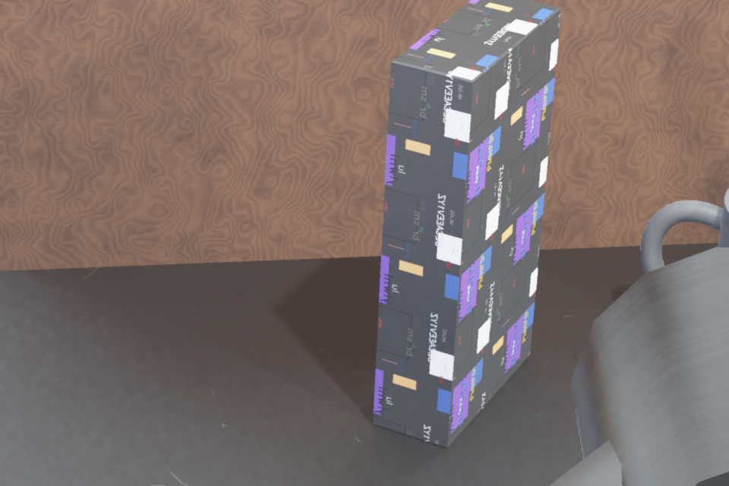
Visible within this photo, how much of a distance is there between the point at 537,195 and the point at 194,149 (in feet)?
0.835

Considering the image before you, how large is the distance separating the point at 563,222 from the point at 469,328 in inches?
11.50

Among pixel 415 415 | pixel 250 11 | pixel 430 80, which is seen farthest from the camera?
pixel 250 11

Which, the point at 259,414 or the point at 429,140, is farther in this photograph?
the point at 259,414

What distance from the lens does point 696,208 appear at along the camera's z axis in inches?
39.28

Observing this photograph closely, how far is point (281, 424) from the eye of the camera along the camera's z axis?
0.955 metres

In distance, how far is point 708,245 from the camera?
111.4cm

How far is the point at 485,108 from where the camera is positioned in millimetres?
878

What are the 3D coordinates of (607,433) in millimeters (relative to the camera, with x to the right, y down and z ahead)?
(67, 52, 597)

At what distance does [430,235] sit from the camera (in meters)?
0.899

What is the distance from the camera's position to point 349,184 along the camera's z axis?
1177 mm

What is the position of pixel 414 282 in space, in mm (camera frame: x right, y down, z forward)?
(21, 16, 913)

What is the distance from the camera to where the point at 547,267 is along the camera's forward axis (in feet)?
3.566

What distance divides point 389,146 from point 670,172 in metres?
0.352

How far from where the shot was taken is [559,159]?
3.901ft

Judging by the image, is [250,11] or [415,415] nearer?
[415,415]

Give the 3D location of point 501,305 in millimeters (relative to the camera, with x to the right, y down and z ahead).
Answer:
(60, 28, 958)

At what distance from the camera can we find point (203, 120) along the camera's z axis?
114.6 cm

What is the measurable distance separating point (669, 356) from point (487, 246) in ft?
1.098

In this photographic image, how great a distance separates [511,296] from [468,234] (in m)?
0.077

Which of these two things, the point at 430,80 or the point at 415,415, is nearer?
the point at 430,80

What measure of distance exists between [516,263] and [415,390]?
7.5cm

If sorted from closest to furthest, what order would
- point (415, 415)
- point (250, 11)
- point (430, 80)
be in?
point (430, 80) → point (415, 415) → point (250, 11)
